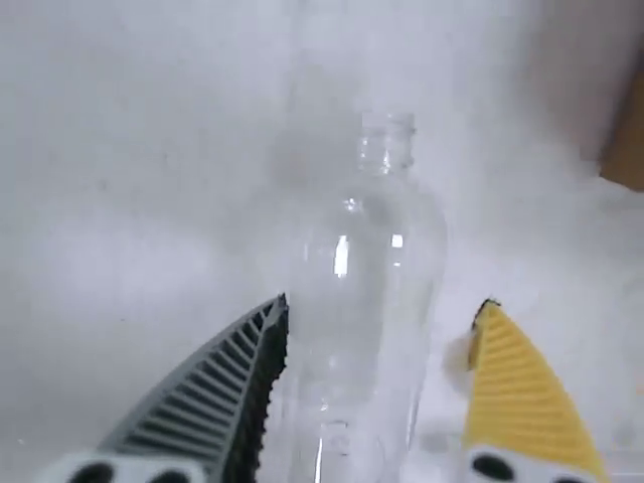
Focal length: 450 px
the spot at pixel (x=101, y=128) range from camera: 5.3 inches
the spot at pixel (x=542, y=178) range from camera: 5.5 inches
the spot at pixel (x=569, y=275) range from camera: 6.0 inches
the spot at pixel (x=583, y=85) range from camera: 5.2 inches
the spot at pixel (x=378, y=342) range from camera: 5.8 inches
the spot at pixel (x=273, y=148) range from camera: 5.4 inches
